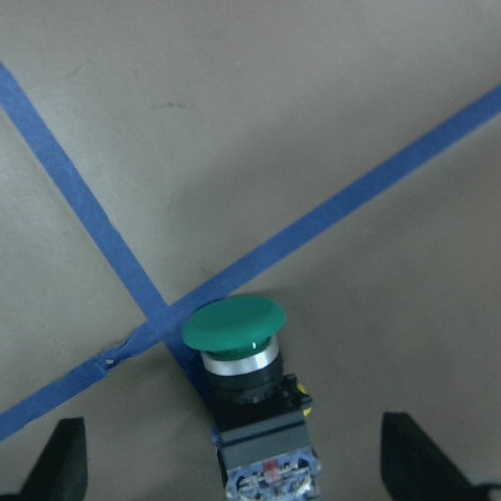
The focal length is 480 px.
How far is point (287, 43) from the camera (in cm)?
18.7
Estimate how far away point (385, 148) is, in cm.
19.5
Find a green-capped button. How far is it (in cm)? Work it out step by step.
Pixel: (234, 328)
Edge pixels: (187, 344), (284, 311)
Size in the image = sqrt((284 - 187)**2 + (344 - 311)**2) = 102 px
Physical size ~ 3.7 cm
Depth = focal length * physical size / size in the image = 480 * 3.7 / 102 = 17.4 cm
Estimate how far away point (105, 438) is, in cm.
20.3
